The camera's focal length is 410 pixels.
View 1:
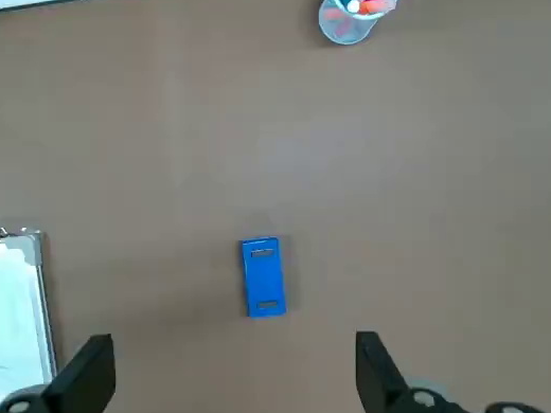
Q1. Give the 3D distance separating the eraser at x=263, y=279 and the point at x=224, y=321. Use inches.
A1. Approximately 3.7 inches

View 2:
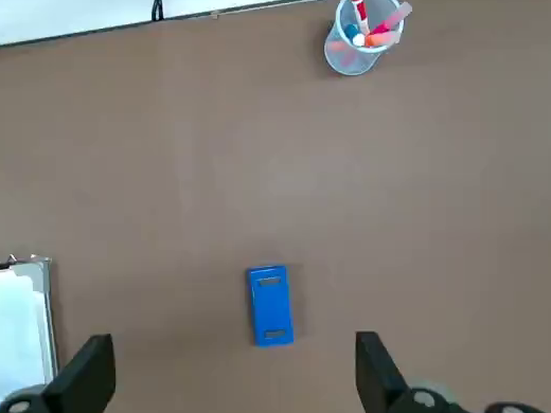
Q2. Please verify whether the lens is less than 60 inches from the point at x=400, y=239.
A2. Yep

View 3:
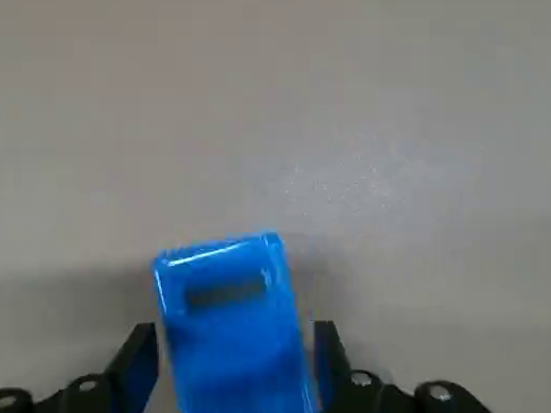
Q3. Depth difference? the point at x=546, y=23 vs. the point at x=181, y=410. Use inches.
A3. Approximately 2.2 inches

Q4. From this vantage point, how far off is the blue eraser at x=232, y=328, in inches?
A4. Approximately 6.0 inches

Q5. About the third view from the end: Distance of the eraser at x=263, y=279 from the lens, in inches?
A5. Approximately 22.6 inches

